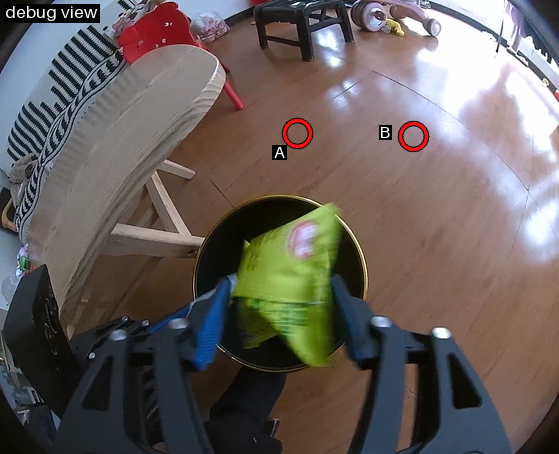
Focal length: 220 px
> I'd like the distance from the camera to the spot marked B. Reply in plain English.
That's 55.6 centimetres.
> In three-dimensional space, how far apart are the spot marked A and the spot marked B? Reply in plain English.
It comes to 39.1 centimetres.
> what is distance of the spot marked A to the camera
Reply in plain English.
Roughly 65.5 centimetres.
